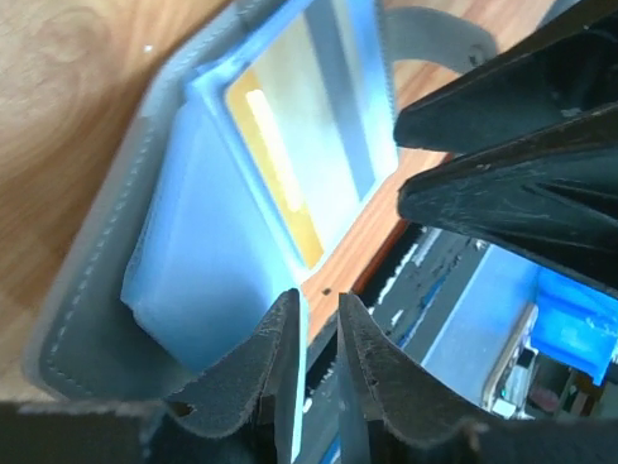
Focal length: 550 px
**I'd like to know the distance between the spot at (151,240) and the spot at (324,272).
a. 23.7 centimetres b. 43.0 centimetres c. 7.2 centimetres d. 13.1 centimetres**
d

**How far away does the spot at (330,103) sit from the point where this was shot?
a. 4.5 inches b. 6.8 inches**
b

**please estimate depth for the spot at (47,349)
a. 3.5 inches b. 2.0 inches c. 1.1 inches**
a

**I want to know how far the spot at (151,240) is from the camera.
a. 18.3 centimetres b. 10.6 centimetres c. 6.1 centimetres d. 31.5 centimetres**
b

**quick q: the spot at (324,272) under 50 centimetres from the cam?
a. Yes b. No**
a

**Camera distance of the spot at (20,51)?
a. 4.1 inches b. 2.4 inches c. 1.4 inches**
a

